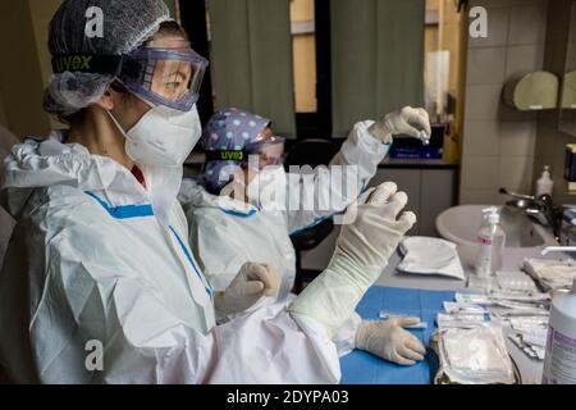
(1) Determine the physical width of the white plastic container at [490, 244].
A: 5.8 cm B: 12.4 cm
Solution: A
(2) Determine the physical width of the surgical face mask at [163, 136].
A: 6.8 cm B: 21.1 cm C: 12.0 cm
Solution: C
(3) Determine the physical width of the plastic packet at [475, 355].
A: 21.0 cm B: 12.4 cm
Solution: B
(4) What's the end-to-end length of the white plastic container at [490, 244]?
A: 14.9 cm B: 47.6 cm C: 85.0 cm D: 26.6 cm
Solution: A
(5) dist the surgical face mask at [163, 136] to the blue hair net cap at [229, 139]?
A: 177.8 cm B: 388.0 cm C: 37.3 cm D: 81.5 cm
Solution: C
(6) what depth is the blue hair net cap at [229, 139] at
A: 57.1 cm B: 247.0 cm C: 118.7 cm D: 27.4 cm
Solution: C
